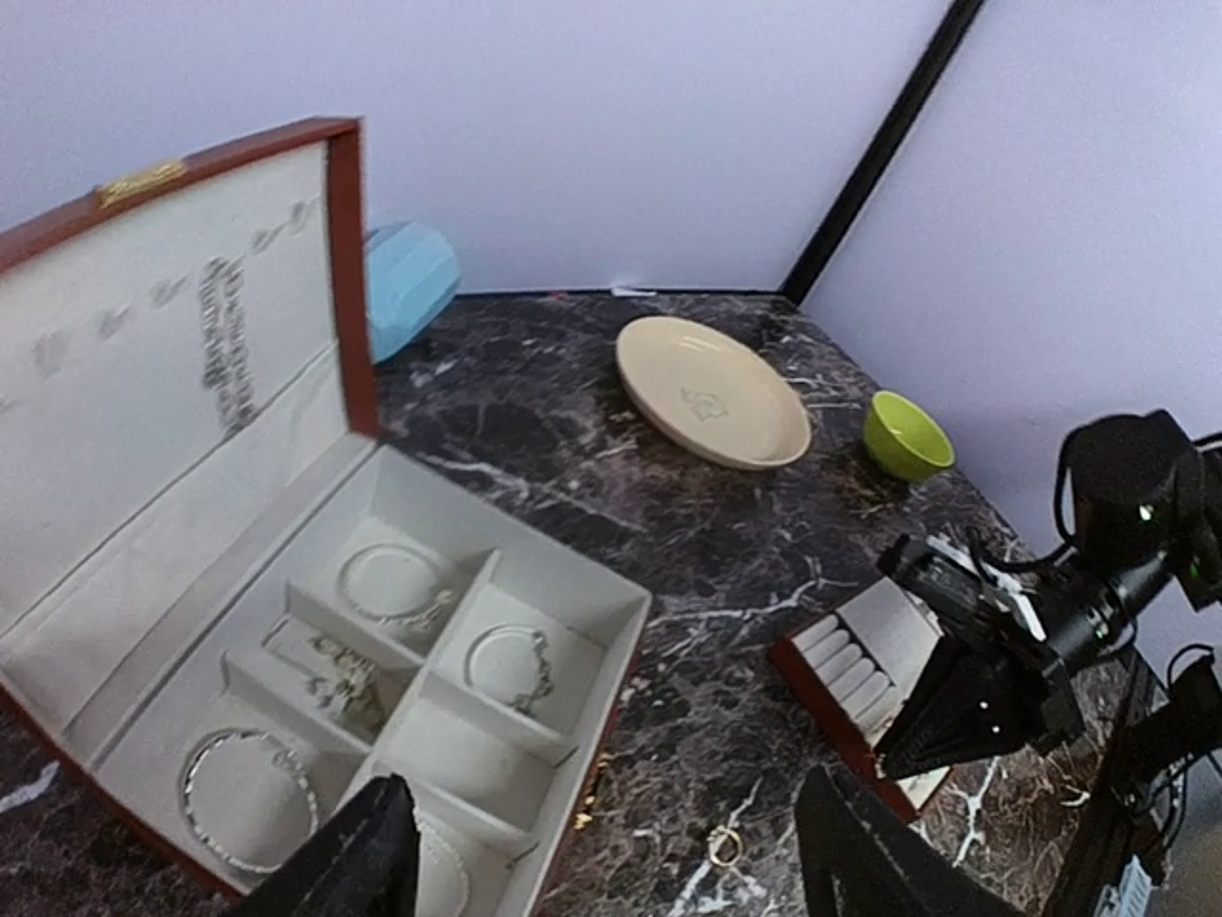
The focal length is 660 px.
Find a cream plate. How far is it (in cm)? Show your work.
Pixel: (694, 381)
Edges: (619, 339), (805, 451)
Size in the image = √((805 - 619)² + (451 - 339)²) = 217 px
Physical size ≈ 19.7 cm
Depth = focal length × physical size / size in the image = 660 × 19.7 / 217 = 59.9 cm
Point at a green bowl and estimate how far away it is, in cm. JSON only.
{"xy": [919, 453], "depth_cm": 60.9}
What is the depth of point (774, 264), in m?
0.91
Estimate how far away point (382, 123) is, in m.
0.44
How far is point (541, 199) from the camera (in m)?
0.59
